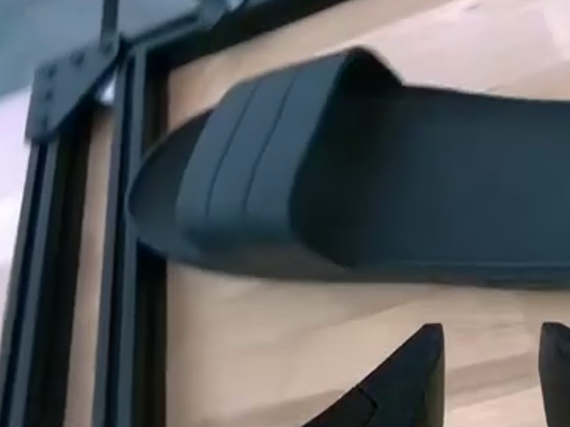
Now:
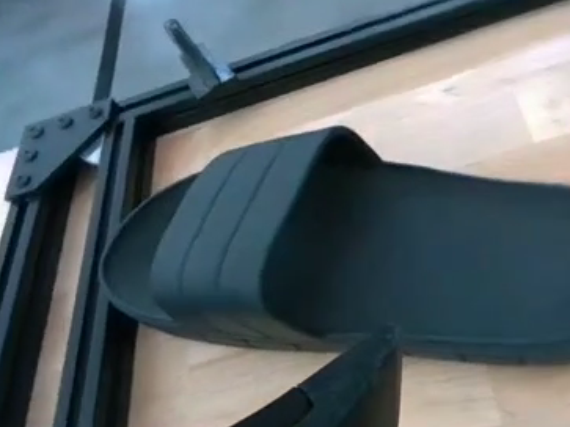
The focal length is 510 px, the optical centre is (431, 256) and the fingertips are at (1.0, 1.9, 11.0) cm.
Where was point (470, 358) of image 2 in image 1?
[503, 285]
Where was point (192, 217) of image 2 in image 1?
[212, 152]
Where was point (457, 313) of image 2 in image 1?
[490, 238]
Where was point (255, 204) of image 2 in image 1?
[276, 133]
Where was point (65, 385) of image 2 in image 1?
[102, 329]
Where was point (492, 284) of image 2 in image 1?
[525, 209]
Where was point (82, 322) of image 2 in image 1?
[113, 265]
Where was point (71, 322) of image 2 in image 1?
[102, 265]
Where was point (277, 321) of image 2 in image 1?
[307, 253]
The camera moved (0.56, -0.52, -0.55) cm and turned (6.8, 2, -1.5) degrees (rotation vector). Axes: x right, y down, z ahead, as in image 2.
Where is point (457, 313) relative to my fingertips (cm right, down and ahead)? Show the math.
In image 1: (490, 238)
Lens distortion: small
Corrected for the turn = (490, 238) rotated by (-6.8, -2, 1.5) degrees = (472, 300)
Disparity in x = 472 - 457 = 15 px
Pixels from centre = 472 - 431 = 41 px
Depth = (focal length * move right - pixels from centre * move ahead) / disparity = (510 * 0.56 - 41 * (-0.55)) / 15 = (285.6 - (-22.55)) / 15 = 308.15 / 15 = 20.5 cm
Right of the camera = (x - centre x) * depth / focal length = (457 - 431) * 20.5 / 510 = 1.0 cm
Down from the camera = (y - centre y) * depth / focal length = (313 - 256) * 20.5 / 510 = 2.3 cm
Offset = (right, down, depth) - fingertips = (1.0, 2.3, 20.5) - (1.0, 1.9, 11.0) = (0.0, 0.4, 9.5) cm
Between the fingers? no
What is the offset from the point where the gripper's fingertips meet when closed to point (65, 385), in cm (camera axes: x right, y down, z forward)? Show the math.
In image 1: (102, 329)
Lens distortion: small
Corrected for the turn = (102, 329) rotated by (-6.8, -2, 1.5) degrees = (65, 385)
Disparity in x = 65 - 65 = 0 px, too small to triangulate
Depth: about 23.9 cm
Right of the camera: about -17.4 cm
Down from the camera: about 6.1 cm
Offset = (right, down, depth) - fingertips = (-17.4, 6.1, 23.9) - (1.0, 1.9, 11.0) = (-18.4, 4.2, 12.9) cm
Between the fingers? no
